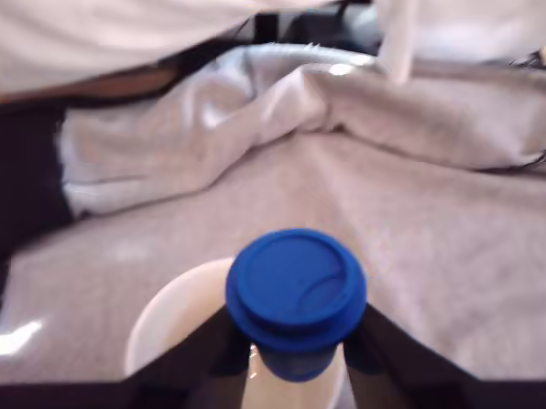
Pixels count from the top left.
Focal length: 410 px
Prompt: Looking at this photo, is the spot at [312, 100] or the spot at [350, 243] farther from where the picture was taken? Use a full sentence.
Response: In this photo, of the spot at [312, 100] and the spot at [350, 243], the more distant one is the spot at [312, 100].

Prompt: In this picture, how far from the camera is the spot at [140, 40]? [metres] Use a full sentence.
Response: From where the picture was taken, the spot at [140, 40] is about 0.307 meters away.

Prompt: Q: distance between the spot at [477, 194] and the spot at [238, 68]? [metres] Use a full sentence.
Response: The actual distance between the spot at [477, 194] and the spot at [238, 68] is close to 0.218 meters.

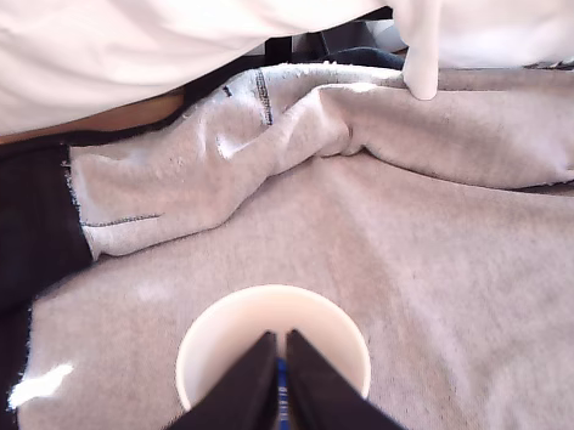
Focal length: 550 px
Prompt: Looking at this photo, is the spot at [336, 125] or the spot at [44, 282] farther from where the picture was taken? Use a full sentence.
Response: In this photo, of the spot at [336, 125] and the spot at [44, 282], the more distant one is the spot at [336, 125].

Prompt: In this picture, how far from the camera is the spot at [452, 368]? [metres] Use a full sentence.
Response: From where the picture was taken, the spot at [452, 368] is about 0.322 meters away.

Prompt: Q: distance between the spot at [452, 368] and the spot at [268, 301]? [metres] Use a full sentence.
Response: The actual distance between the spot at [452, 368] and the spot at [268, 301] is close to 0.130 meters.

